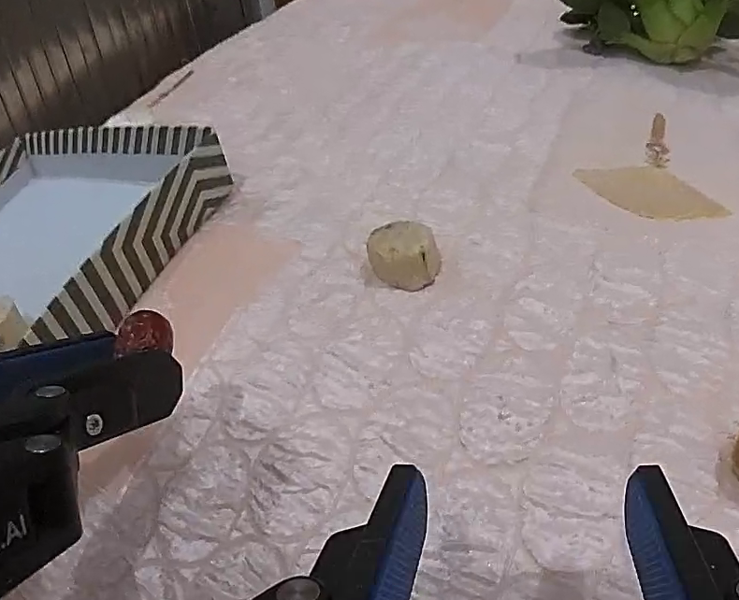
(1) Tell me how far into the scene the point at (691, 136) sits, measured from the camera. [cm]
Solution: 27.3cm
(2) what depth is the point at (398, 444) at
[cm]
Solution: 17.6cm
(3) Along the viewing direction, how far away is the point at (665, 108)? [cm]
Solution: 29.7cm
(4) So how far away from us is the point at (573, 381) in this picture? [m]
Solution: 0.179m
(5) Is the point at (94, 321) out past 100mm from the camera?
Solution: yes
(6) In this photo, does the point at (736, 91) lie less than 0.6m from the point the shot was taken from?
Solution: yes
